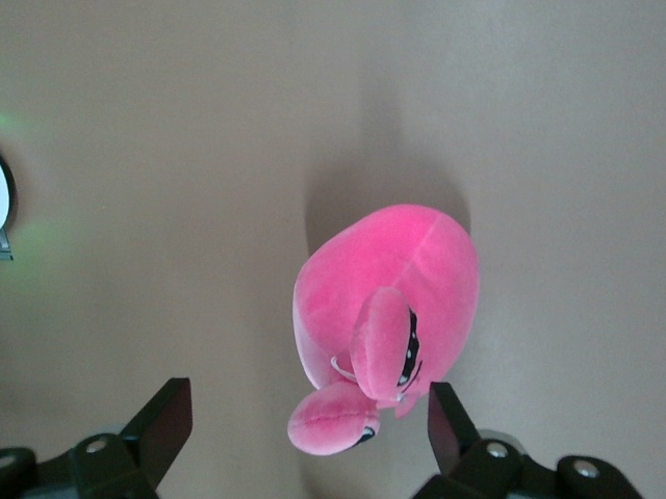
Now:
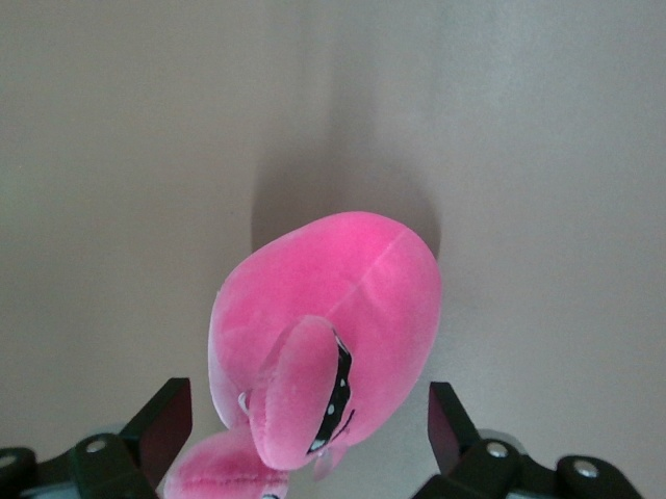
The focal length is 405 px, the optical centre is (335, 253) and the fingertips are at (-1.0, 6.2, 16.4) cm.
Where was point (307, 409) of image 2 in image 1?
[395, 350]
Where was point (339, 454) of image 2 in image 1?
[413, 400]
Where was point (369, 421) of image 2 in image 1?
[435, 370]
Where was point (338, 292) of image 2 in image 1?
[397, 270]
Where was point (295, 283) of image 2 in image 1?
[360, 267]
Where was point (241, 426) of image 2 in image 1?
[335, 383]
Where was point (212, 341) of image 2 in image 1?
[300, 322]
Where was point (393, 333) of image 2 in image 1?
[444, 297]
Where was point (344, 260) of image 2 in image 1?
[397, 244]
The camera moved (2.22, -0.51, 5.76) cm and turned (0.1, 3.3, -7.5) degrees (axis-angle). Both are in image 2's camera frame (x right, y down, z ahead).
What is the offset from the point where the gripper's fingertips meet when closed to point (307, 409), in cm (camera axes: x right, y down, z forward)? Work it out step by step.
Match in image 1: (395, 350)
Lens distortion: small
Corrected for the turn = (395, 350) rotated by (-0.1, -3.3, 7.5) degrees = (358, 356)
Parallax in y = 356 - 409 = -53 px
Pixels from centre = 356 - 253 = 103 px
Depth = (focal length × move down - pixels from centre × move ahead) / parallax = (405 × (-0.51) - 103 × 5.76) / (-53) = (-206.55 - 593.28) / (-53) = -799.83 / (-53) = 15.1 cm
Right of the camera = (x - centre x) × depth / focal length = (307 - 335) × 15.1 / 405 = -1.0 cm
Down from the camera = (y - centre y) × depth / focal length = (409 - 253) × 15.1 / 405 = 5.8 cm
From the fingertips = (right, down, depth) - fingertips = (-1.0, 5.8, 15.1) - (-1.0, 6.2, 16.4) = (0.0, -0.4, -1.3) cm
Would the fingertips close on that exact spot? yes
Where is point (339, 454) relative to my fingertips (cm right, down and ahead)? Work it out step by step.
Match in image 1: (413, 400)
Lens distortion: small
Corrected for the turn = (413, 400) rotated by (-0.1, -3.3, 7.5) degrees = (369, 407)
Parallax in y = 407 - 454 = -47 px
Pixels from centre = 407 - 253 = 154 px
Depth = (focal length × move down - pixels from centre × move ahead) / parallax = (405 × (-0.51) - 154 × 5.76) / (-47) = (-206.55 - 887.04) / (-47) = -1093.59 / (-47) = 23.3 cm
Right of the camera = (x - centre x) × depth / focal length = (339 - 335) × 23.3 / 405 = 0.2 cm
Down from the camera = (y - centre y) × depth / focal length = (454 - 253) × 23.3 / 405 = 11.6 cm
From the fingertips = (right, down, depth) - fingertips = (0.2, 11.6, 23.3) - (-1.0, 6.2, 16.4) = (1.2, 5.4, 6.9) cm
Would the fingertips close on that exact spot? no
